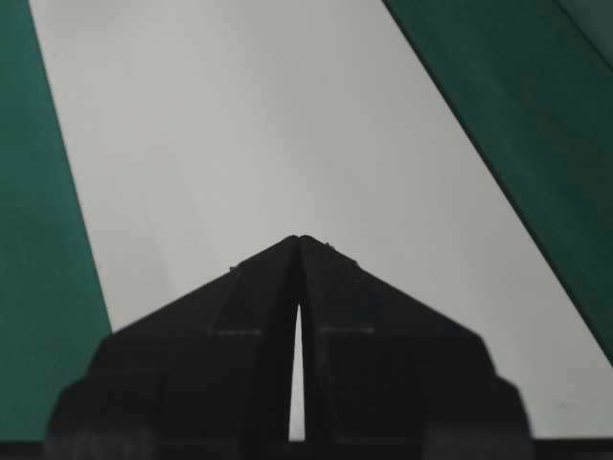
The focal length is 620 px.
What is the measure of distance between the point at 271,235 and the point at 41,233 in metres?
0.132

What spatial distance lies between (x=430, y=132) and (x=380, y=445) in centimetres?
32.6

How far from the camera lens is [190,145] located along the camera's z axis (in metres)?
0.372

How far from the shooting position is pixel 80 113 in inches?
15.14

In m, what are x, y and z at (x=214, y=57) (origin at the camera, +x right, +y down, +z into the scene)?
(-0.057, -0.118, 0.403)

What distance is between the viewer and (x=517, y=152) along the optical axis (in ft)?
1.315

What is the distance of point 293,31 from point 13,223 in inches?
8.33

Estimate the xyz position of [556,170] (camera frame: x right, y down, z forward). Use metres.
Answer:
(0.161, -0.044, 0.394)

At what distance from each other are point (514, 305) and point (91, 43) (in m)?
0.310

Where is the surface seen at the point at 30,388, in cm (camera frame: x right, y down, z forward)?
(-13.8, 7.6, 31.5)

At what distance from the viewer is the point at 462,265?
332 millimetres

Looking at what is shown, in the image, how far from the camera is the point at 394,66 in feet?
1.294

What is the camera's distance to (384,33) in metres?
0.407

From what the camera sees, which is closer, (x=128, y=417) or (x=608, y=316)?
(x=128, y=417)

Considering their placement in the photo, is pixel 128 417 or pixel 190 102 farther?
pixel 190 102

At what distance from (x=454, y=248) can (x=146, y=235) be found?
0.169 meters

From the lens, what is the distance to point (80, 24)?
0.417 m

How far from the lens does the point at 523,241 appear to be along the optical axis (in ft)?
1.114

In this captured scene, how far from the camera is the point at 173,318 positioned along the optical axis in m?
0.090

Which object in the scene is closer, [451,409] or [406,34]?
[451,409]

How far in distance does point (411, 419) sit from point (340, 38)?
37.1cm
